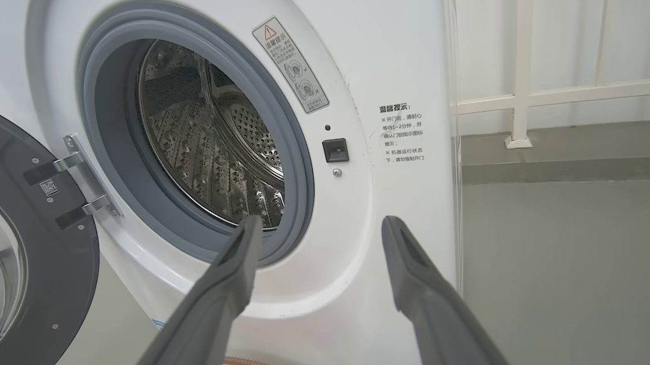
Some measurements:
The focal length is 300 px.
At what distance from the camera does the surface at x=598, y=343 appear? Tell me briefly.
It's about 47.9 cm away.
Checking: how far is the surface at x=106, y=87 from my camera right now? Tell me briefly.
About 34.1 cm.
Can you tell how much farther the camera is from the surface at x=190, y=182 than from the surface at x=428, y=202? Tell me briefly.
About 35.1 cm.
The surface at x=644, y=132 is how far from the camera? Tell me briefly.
The depth is 81.3 cm.
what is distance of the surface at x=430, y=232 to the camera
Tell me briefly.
I'd say 25.2 cm.
